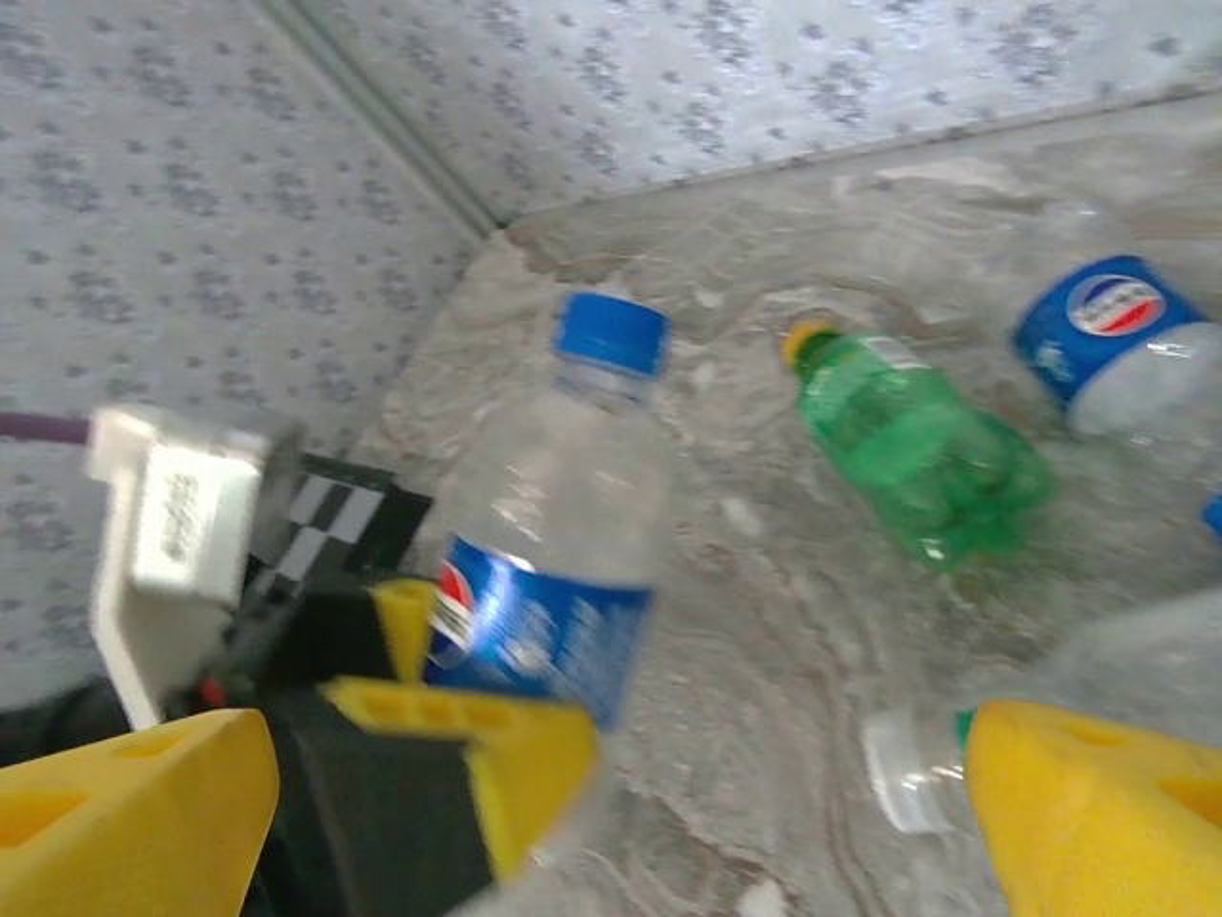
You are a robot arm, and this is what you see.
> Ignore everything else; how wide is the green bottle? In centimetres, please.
5.9 centimetres
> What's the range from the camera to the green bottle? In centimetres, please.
28.6 centimetres
